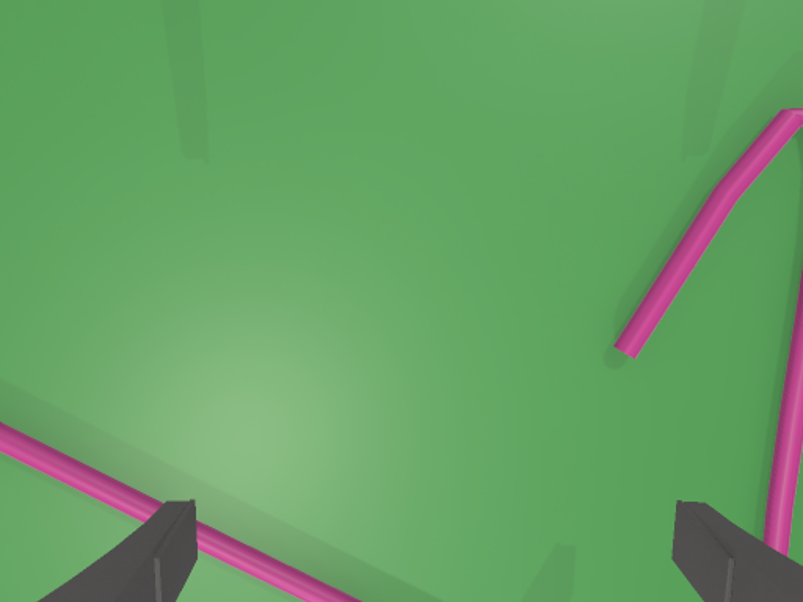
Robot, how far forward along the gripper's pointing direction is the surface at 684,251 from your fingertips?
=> around 2.7 cm
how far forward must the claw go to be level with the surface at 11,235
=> around 3.1 cm
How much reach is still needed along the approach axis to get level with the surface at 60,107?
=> around 3.2 cm
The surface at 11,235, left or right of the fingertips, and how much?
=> 9.5 cm to the left
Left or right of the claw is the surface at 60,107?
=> left
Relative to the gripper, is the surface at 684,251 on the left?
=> no
